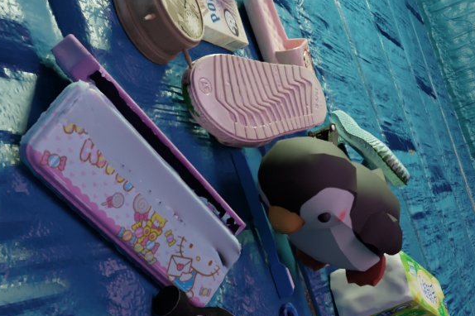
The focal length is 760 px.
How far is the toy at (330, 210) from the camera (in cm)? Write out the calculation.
Endpoints: (316, 138), (316, 269)
Real span ≈ 14.0 cm
Span in pixels = 269 − 138 = 131 px
Depth = focal length × real span / span in pixels = 760 × 14.0 / 131 = 81.2 cm
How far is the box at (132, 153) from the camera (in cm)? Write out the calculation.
Endpoints: (53, 47), (240, 253)
Real span ≈ 22.0 cm
Span in pixels = √((240 − 53)² + (253 − 47)²) = 278 px
Depth = focal length × real span / span in pixels = 760 × 22.0 / 278 = 60.1 cm
